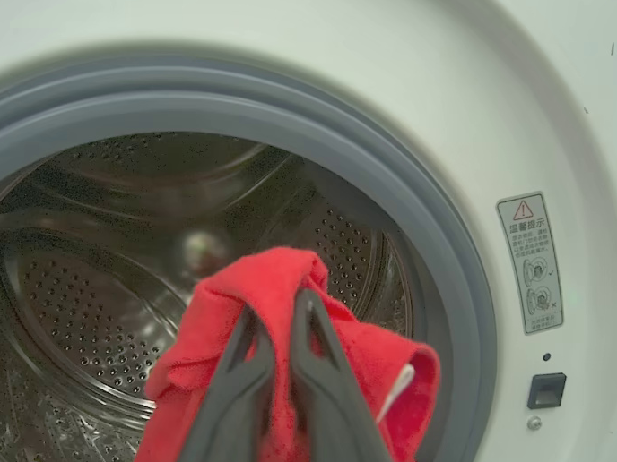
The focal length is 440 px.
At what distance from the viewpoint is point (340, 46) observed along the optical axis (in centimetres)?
19.6

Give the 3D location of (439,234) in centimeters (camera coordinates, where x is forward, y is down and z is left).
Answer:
(22.4, 0.2, -6.7)

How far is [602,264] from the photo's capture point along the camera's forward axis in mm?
244

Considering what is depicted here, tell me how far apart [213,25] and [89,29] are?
0.051 metres

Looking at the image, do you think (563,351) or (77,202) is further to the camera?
(77,202)

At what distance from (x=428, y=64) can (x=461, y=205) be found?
7.2 centimetres

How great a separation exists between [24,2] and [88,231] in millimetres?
369

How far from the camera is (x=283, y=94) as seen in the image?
194 millimetres

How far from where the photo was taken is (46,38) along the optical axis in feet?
0.566

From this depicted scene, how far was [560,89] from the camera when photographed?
0.210 metres

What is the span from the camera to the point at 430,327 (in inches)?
10.19

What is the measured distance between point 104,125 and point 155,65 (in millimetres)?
34

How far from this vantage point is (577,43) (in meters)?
0.204

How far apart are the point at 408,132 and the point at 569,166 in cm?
8.8

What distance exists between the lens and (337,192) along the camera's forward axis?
0.223m

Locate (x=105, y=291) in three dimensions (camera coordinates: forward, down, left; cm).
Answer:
(51.9, 7.3, 24.2)

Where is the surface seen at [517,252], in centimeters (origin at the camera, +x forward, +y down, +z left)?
(24.1, 1.2, -11.4)

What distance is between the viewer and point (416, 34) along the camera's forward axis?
19.9cm

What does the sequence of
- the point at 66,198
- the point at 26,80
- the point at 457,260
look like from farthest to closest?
the point at 66,198, the point at 457,260, the point at 26,80

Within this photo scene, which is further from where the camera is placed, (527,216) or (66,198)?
(66,198)

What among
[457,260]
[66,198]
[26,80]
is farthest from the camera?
[66,198]

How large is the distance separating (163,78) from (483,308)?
200mm

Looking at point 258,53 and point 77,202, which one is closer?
point 258,53
